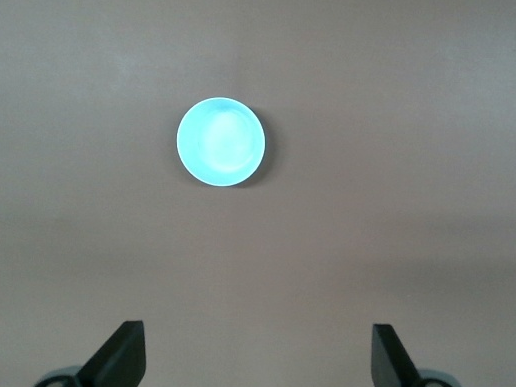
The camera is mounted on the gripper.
Operator: How far forward until the jaws are level with the plain white round plastic bowl located at 219,135? Use inches.
Robot: 16.2 in.
Operator: Aligning with the plain white round plastic bowl located at 219,135. Lateral correction? Vertical correction? Use inches.
Robot: Left: 3.3 in / up: 3.7 in.
